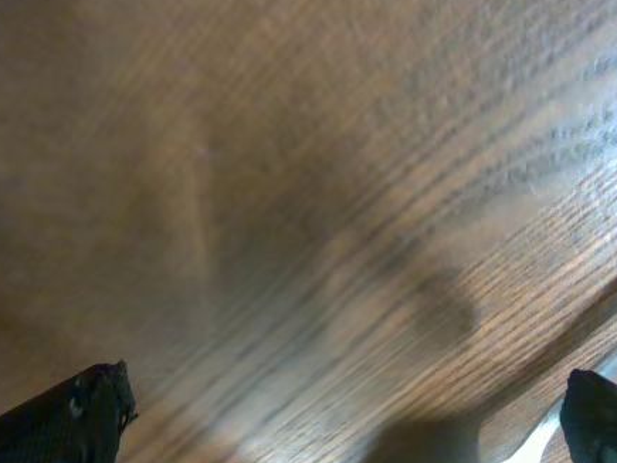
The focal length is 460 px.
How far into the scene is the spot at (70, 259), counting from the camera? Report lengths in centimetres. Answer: It's roughly 12.0cm from the lens.
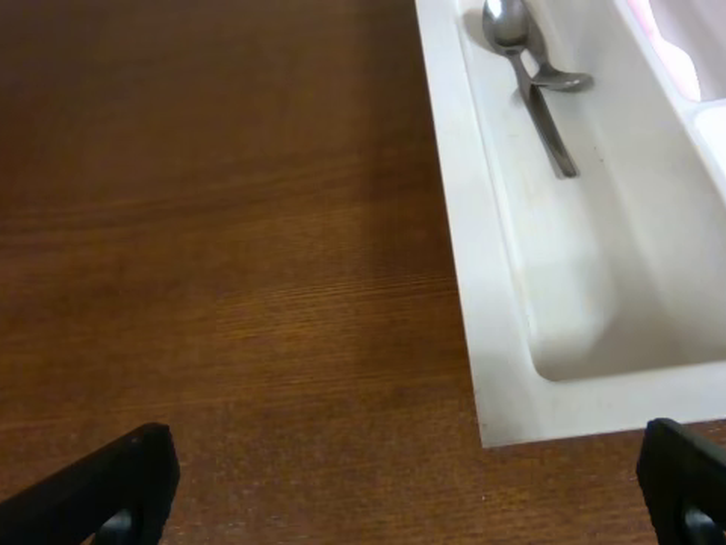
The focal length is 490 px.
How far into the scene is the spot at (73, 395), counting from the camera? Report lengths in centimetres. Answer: It's roughly 23.0cm from the lens.
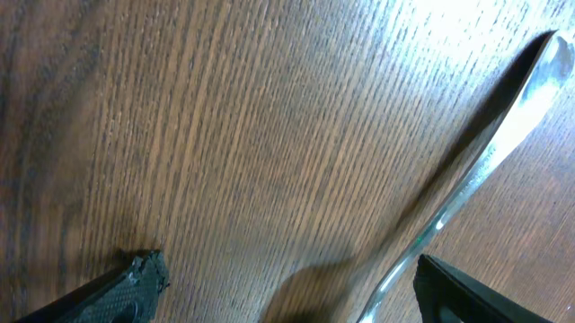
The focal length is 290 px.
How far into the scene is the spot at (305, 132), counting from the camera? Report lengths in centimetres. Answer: It's roughly 9.3cm from the lens.
